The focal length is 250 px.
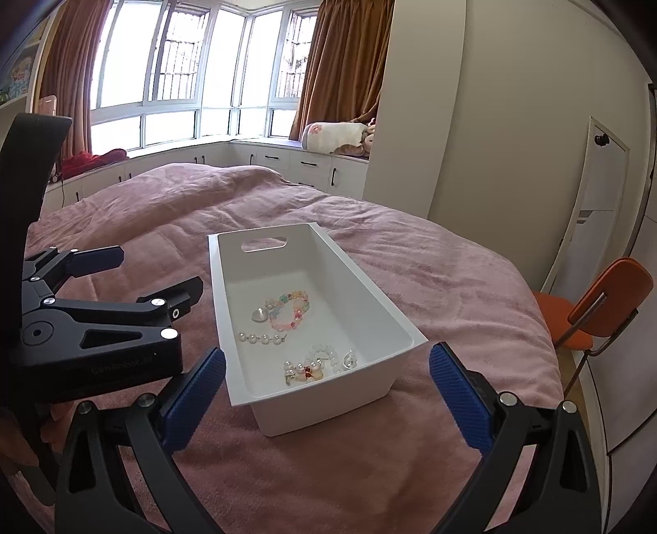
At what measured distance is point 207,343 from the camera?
305 mm

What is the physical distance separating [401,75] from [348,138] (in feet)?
2.093

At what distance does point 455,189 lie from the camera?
1.146 metres

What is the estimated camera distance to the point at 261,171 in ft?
2.865

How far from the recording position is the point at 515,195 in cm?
101.3

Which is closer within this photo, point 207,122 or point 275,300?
point 275,300

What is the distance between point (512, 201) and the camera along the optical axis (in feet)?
3.391

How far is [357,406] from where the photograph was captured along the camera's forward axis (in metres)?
0.249

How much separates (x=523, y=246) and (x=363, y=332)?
4.377 feet

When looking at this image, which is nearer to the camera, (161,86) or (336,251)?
(336,251)

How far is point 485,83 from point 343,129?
3.266 feet

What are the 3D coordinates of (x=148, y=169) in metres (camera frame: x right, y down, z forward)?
(-1.315, -0.754, 1.378)

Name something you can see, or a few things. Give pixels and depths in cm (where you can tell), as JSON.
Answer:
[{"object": "pastel bead bracelet", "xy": [289, 310]}, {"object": "pink blanket", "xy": [430, 284], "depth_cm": 47.7}, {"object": "short pearl strand", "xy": [260, 338]}, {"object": "white bin", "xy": [371, 294], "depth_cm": 28.3}, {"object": "clear bead bracelet", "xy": [324, 355]}]

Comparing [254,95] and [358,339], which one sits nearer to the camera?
[358,339]

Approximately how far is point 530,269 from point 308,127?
5.806 feet

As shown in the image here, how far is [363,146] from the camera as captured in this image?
5.096 ft

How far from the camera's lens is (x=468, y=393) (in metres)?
0.076

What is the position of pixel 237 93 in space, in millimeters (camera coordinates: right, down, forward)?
(-1093, -2156, 2332)
